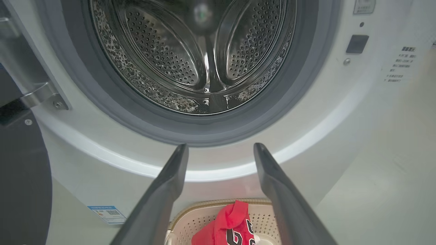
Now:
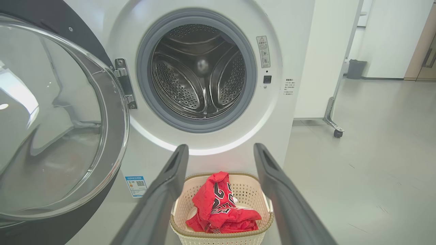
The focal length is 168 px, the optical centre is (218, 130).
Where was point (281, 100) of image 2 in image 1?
[371, 92]
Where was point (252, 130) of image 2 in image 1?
[298, 144]
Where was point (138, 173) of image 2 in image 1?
[105, 203]
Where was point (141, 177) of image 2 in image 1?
[112, 207]
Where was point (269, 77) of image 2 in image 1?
[364, 39]
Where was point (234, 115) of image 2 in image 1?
[269, 118]
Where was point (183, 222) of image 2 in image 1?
out of view
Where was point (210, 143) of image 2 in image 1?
[219, 163]
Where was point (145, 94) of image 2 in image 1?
[76, 80]
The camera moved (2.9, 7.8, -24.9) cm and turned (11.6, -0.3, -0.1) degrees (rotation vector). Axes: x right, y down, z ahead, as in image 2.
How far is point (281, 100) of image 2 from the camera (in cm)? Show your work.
Match in image 1: (371, 92)
Lens distortion: too large to triangulate
Depth by eye ≈ 46.8 cm
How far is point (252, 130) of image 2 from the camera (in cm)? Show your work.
Match in image 1: (298, 144)
Lens distortion: small
Without the rotation = (298, 144) rotated by (-11.6, 0.3, 0.1) degrees = (302, 180)
Parallax in x = 302 - 252 = 50 px
Pixels from centre = 302 - 218 = 84 px
Depth = (focal length × move right - pixels from centre × move ahead) / parallax = (168 × 2.9 - 84 × (-24.9)) / 50 = (487.2 - (-2091.6)) / 50 = 2578.8 / 50 = 51.6 cm
